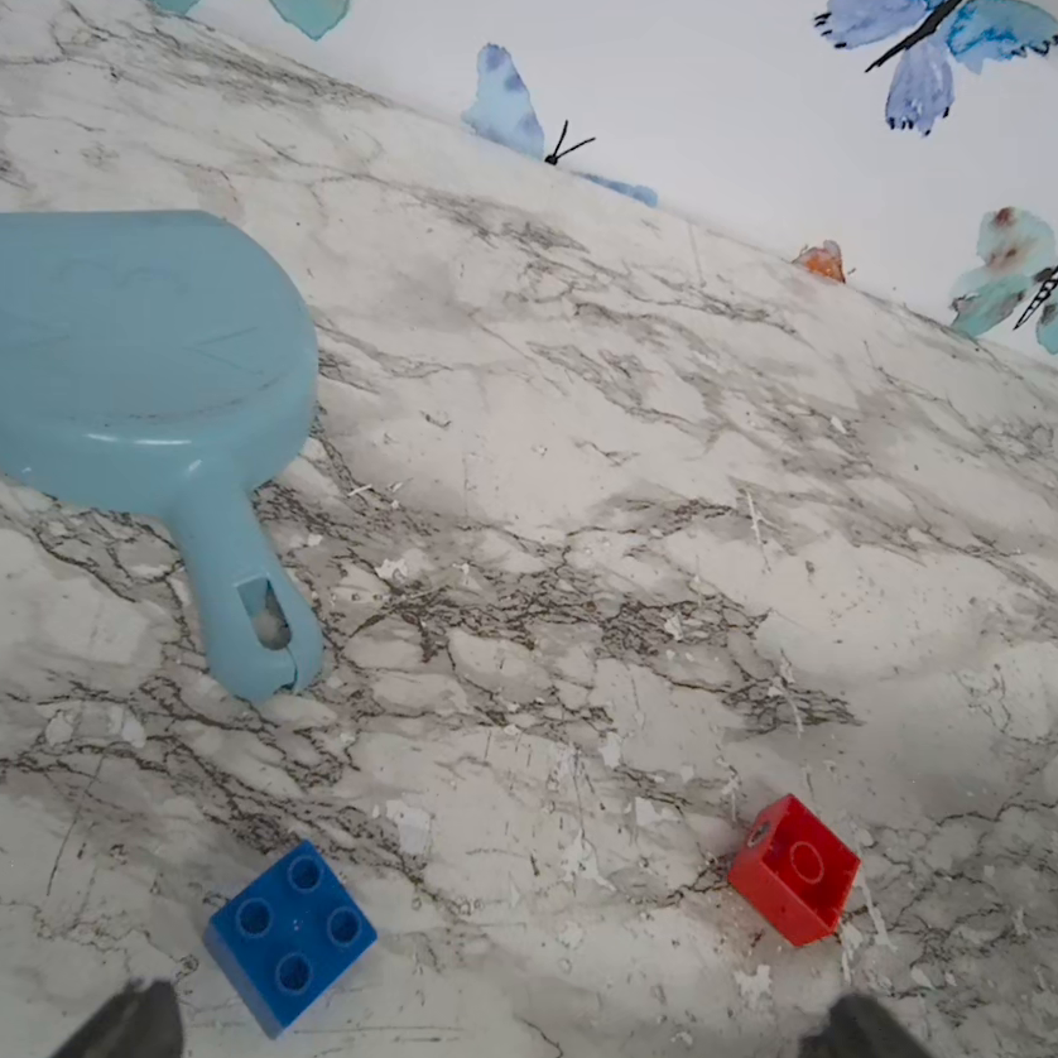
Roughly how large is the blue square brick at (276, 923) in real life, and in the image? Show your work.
Real size: about 3.2 cm
Endpoints: (247, 887), (330, 988)
Apparent size = sqrt((330 - 247)^2 + (988 - 887)^2) = 131 px
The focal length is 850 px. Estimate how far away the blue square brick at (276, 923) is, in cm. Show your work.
Distance = focal length * real size / apparent size = 850 * 3.2 / 131 = 20.8 cm
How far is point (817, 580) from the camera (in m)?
0.396
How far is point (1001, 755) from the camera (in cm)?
37.8
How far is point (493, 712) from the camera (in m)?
0.295
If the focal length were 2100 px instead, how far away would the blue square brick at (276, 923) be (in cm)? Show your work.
Distance = focal length * real size / apparent size = 2100 * 3.2 / 131 = 51.3 cm
